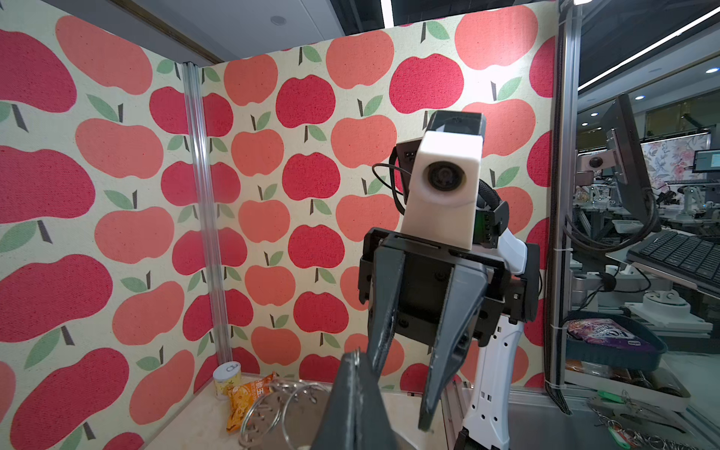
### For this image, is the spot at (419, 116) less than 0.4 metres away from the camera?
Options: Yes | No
No

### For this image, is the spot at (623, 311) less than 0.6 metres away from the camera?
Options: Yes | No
No

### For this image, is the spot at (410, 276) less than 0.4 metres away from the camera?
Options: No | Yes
Yes

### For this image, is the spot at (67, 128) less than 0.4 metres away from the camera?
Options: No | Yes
No

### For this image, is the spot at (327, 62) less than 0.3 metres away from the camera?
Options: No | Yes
No

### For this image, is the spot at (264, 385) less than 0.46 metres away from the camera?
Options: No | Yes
No

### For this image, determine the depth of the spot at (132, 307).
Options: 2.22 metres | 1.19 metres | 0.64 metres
0.64 metres

